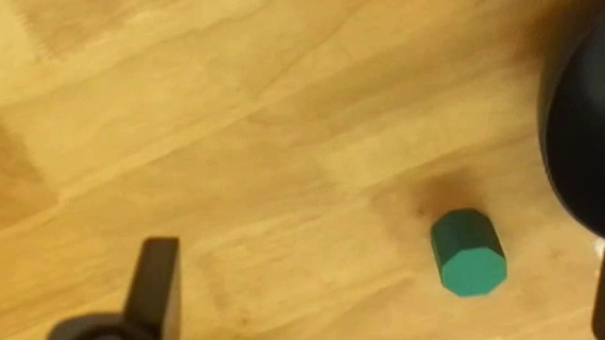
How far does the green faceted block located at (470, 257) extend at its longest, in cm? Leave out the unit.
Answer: 5.1
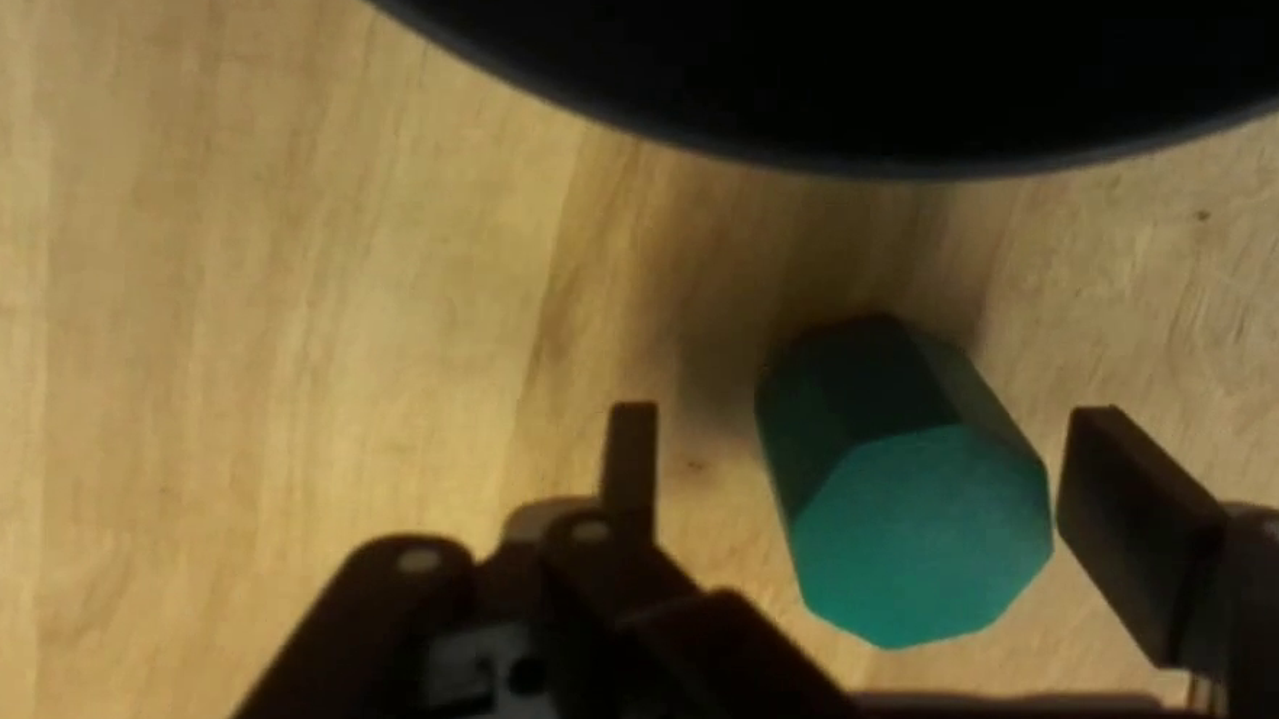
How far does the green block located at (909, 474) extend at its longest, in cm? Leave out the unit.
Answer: 5.1
